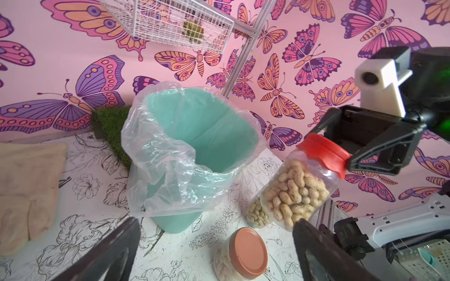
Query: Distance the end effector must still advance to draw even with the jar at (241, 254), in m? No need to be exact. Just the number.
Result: 0.12
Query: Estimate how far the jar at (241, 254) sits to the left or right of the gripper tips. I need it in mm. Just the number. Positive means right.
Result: +48
